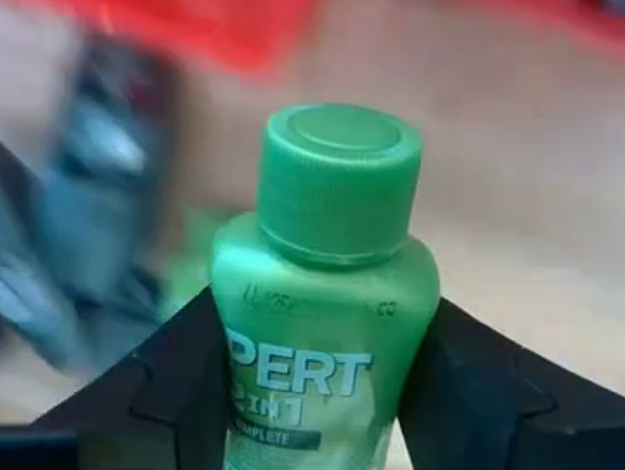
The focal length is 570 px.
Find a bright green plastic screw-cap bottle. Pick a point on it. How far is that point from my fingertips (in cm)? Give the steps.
Where the fingertips would meet: at (320, 314), depth ≈ 10.9 cm
Bright green plastic screw-cap bottle: at (343, 150), depth ≈ 7.6 cm
Forward = object depth − fingertip depth = 7.6 − 10.9 = -3.3 cm
Right of the fingertips ≈ 0.0 cm
Down from the fingertips ≈ -2.8 cm
Distance = √(forward² + right² + down²) = √((-3.3)² + 0.0² + (-2.8)²) = 4.3 cm
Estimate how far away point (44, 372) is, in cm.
28.2
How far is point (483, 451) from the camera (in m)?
0.067
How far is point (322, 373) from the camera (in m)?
0.082
